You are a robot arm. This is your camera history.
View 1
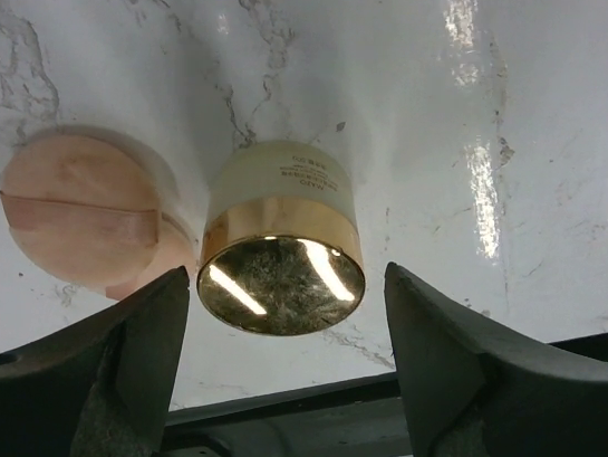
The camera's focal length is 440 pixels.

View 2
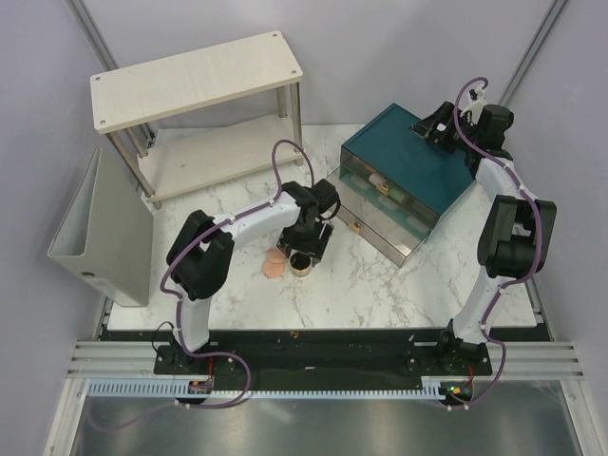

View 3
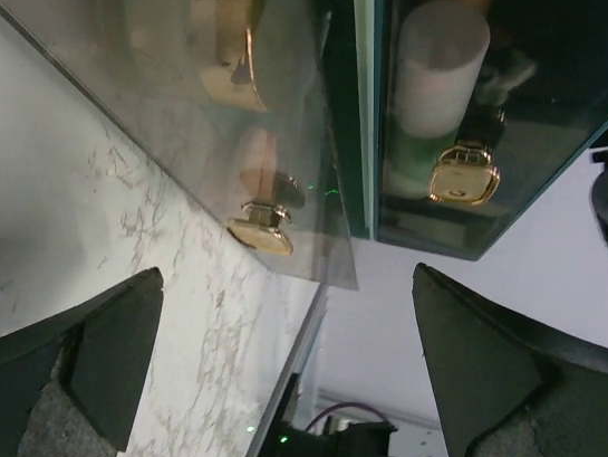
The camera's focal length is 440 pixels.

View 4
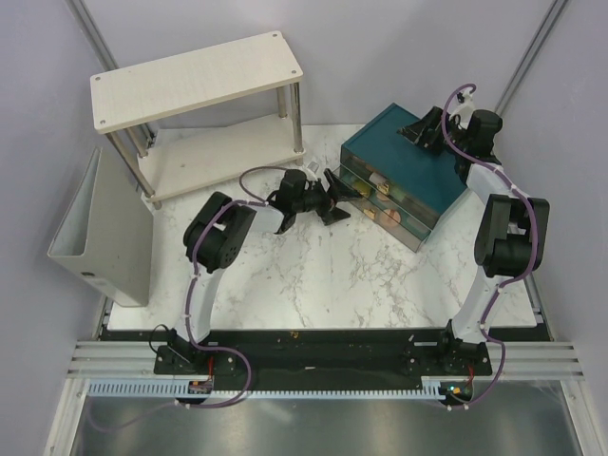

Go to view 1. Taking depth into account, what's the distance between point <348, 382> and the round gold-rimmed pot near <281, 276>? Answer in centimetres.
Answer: Around 19.3 centimetres.
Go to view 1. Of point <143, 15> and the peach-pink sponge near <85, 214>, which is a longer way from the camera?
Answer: The peach-pink sponge near <85, 214> sits farther back.
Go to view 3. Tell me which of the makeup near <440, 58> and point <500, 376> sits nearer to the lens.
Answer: Closer: point <500, 376>
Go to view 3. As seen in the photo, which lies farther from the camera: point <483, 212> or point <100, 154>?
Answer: Point <483, 212>, I'd say.
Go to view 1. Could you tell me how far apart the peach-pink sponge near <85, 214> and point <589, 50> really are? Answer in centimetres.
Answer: The distance is about 17.5 centimetres.
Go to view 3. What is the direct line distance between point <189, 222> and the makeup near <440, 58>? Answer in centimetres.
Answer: Roughly 14.1 centimetres.
